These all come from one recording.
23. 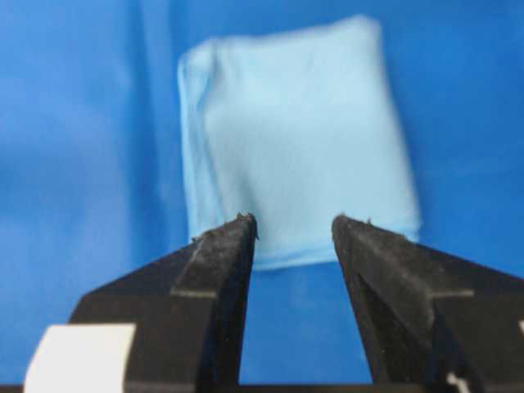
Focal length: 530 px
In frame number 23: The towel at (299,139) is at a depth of 0.34 m.
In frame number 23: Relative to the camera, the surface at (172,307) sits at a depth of 0.08 m.
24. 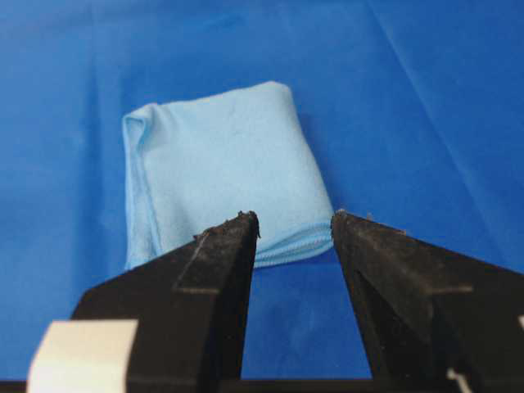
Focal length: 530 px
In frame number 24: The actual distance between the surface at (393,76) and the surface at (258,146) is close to 0.16 m.
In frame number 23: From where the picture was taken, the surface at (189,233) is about 0.34 m away.
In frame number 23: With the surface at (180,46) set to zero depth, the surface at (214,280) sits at -0.29 m.
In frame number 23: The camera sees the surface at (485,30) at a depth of 0.39 m.
